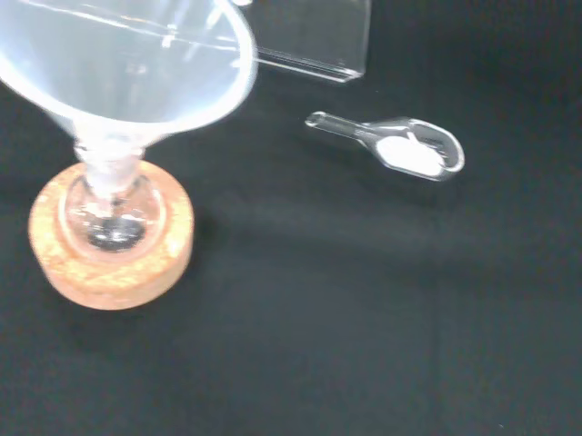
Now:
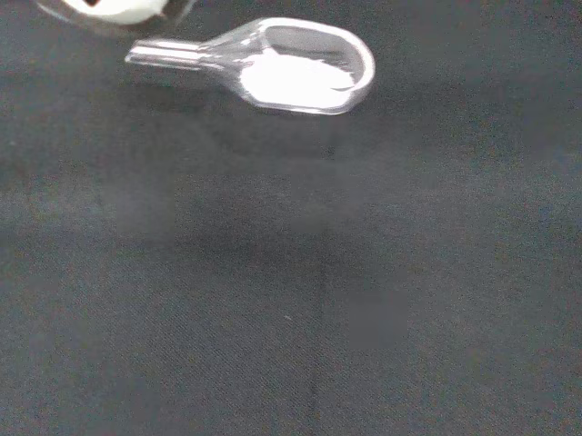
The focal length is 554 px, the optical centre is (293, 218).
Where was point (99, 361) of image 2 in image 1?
[316, 310]
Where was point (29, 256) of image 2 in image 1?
[258, 242]
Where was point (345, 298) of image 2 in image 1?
[448, 287]
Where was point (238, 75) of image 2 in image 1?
[376, 145]
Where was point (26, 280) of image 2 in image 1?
[260, 257]
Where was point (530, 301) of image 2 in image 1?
[541, 297]
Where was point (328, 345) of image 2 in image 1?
[442, 312]
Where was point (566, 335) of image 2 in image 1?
[559, 317]
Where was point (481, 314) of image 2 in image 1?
[518, 302]
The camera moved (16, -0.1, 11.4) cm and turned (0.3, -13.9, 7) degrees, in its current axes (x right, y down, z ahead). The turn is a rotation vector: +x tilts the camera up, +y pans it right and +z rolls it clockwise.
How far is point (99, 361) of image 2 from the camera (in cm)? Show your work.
Same point in image 1: (316, 310)
Lens distortion: small
Corrected for the turn = (316, 310) rotated by (-0.3, 13.9, -7) degrees = (467, 305)
Shift in x = 467 - 99 = 368 px
Pixels from centre = 467 - 293 = 174 px
Depth = (focal length * move right - pixels from centre * move ahead) / shift = (554 * 16 - 174 * 11.4) / 368 = (8864 - 1983.6) / 368 = 6880.4 / 368 = 18.7 cm
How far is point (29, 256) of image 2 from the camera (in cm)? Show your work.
Same point in image 1: (258, 242)
Lens distortion: small
Corrected for the turn = (258, 242) rotated by (-0.3, 13.9, -7) degrees = (397, 241)
Shift in x = 397 - 29 = 368 px
Pixels from centre = 397 - 293 = 104 px
Depth = (focal length * move right - pixels from centre * move ahead) / shift = (554 * 16 - 104 * 11.4) / 368 = (8864 - 1185.6) / 368 = 7678.4 / 368 = 20.9 cm
